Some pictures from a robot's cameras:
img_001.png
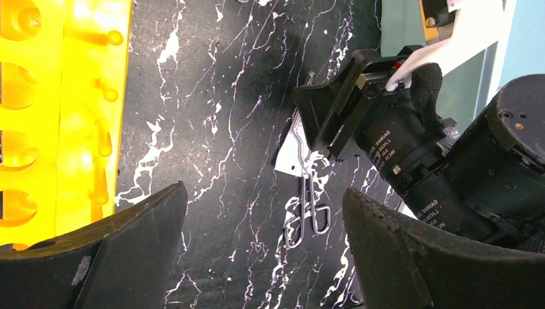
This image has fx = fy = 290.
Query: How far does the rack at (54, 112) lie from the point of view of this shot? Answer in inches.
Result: 5.6 inches.
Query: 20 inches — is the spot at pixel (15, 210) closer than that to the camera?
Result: Yes.
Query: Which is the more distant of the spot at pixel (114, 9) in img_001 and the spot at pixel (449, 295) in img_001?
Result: The spot at pixel (114, 9) in img_001.
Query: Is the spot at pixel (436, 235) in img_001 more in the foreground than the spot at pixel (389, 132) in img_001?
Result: Yes.
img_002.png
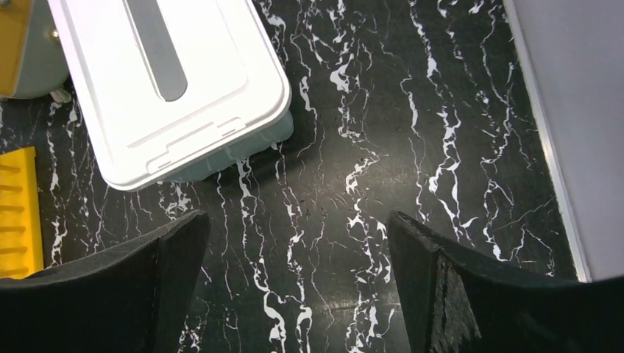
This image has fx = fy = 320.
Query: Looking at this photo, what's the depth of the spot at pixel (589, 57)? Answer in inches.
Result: 13.4 inches.
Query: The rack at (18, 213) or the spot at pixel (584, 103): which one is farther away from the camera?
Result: The rack at (18, 213).
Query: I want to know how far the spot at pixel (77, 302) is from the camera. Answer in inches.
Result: 2.6 inches.
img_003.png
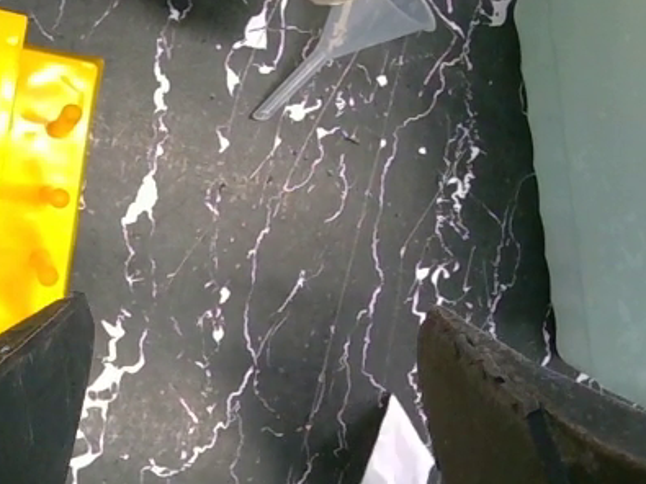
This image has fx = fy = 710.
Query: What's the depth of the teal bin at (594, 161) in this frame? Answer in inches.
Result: 16.1 inches.
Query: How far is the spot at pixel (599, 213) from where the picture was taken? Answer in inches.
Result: 16.3 inches.
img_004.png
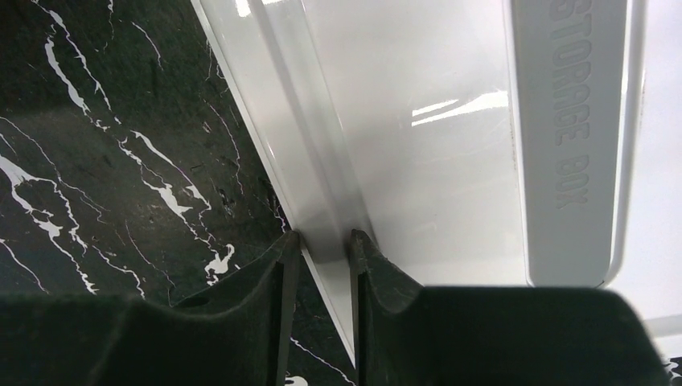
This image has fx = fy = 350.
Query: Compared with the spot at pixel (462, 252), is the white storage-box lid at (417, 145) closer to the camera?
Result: Yes.
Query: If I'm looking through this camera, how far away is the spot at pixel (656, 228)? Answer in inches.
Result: 5.6 inches.
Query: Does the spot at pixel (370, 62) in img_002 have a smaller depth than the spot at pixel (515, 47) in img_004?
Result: No.
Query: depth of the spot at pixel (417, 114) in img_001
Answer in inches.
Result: 8.5 inches.
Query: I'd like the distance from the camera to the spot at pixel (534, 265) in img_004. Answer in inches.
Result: 6.1 inches.
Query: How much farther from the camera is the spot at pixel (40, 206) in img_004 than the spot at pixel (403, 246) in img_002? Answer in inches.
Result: 1.4 inches.
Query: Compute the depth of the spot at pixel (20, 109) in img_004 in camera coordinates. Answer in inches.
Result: 5.4 inches.
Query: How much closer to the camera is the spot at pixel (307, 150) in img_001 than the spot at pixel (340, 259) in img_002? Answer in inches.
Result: 2.4 inches.
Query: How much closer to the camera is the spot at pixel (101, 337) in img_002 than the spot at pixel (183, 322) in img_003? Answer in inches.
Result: 12.1 inches.
